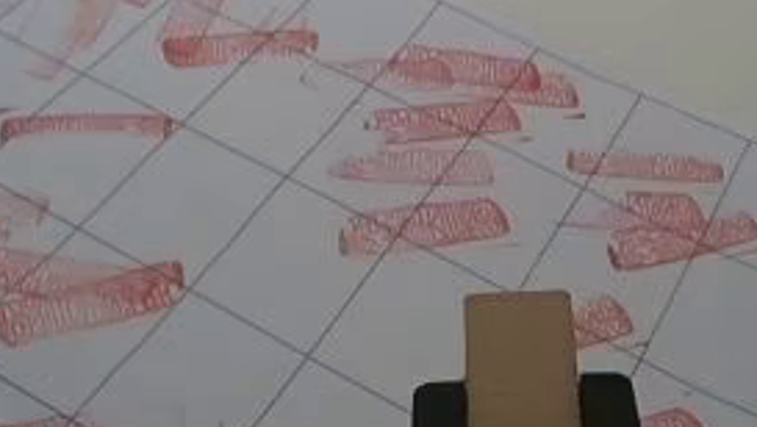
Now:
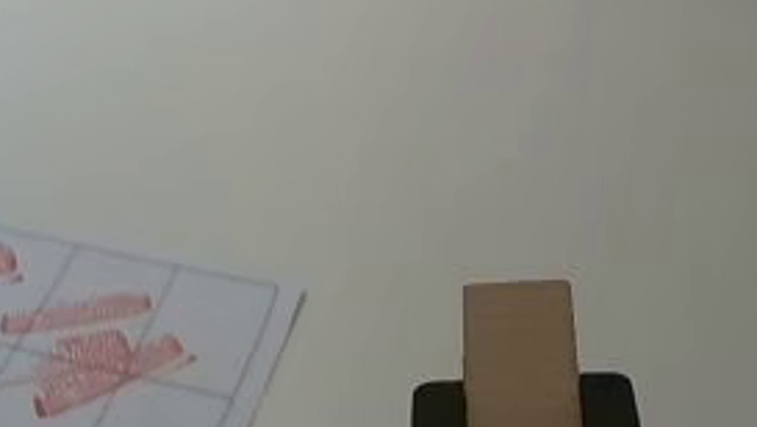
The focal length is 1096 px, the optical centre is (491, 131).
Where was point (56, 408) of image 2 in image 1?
[631, 264]
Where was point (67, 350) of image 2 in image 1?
[637, 204]
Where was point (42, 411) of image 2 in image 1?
[617, 263]
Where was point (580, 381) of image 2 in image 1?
on the gripper
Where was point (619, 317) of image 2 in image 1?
out of view
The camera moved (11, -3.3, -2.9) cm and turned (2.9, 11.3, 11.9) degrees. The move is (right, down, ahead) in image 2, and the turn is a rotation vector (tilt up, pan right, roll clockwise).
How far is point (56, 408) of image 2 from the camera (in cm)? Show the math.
Match in image 1: (631, 264)
Lens distortion: small
Without the rotation = (631, 264) rotated by (-2.9, -11.3, -11.9) degrees = (446, 310)
Parallax in x = 446 - 56 = 390 px
Pixels from centre = 446 - 491 = -45 px
Depth = (focal length * move right - pixels from centre * move ahead) / parallax = (1096 * 11 - (-45) * (-2.9)) / 390 = (12056 - 130.5) / 390 = 11925.5 / 390 = 30.6 cm
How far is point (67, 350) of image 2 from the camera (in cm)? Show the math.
Match in image 1: (637, 204)
Lens distortion: small
Without the rotation = (637, 204) rotated by (-2.9, -11.3, -11.9) degrees = (439, 250)
Parallax in x = 439 - 67 = 372 px
Pixels from centre = 439 - 491 = -52 px
Depth = (focal length * move right - pixels from centre * move ahead) / parallax = (1096 * 11 - (-52) * (-2.9)) / 372 = (12056 - 150.8) / 372 = 11905.2 / 372 = 32.0 cm
